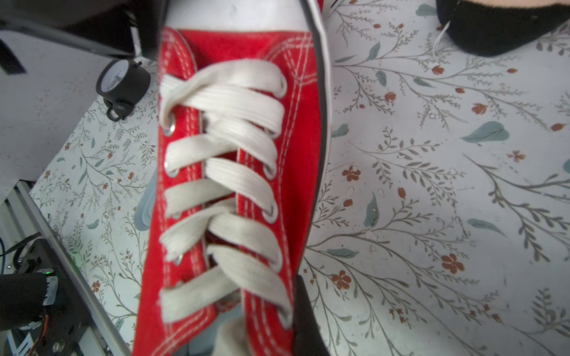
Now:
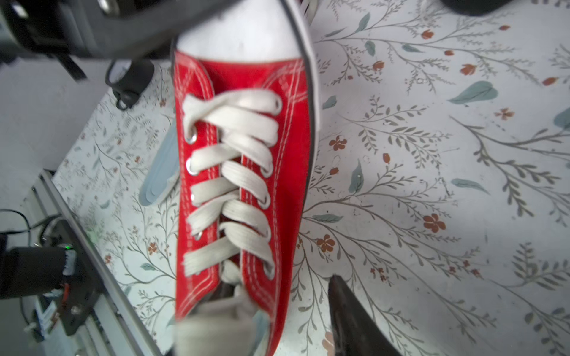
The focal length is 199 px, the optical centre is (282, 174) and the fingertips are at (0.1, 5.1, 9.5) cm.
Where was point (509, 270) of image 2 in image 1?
[529, 316]
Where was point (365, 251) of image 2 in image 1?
[383, 290]
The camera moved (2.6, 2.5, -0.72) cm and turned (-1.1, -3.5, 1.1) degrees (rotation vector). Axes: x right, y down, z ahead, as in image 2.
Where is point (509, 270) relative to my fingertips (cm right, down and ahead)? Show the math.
Match in image 1: (529, 316)
Lens distortion: small
Without the rotation = (529, 316) rotated by (1.1, 3.5, -1.1) degrees = (562, 317)
Parallax in x = 562 - 509 = 53 px
Pixels from centre = 562 - 282 = 280 px
Depth = (focal length * move right - pixels from centre * move ahead) / parallax = (199 * 2.6 - 280 * (-0.72)) / 53 = (517.4 - (-201.6)) / 53 = 719 / 53 = 13.6 cm
Right of the camera: about 15.6 cm
Down from the camera: about 6.1 cm
Offset = (right, down, depth) - fingertips = (15.6, 6.1, 13.6) - (0.1, 5.1, 9.5) = (15.5, 1.0, 4.1) cm
Between the fingers? no
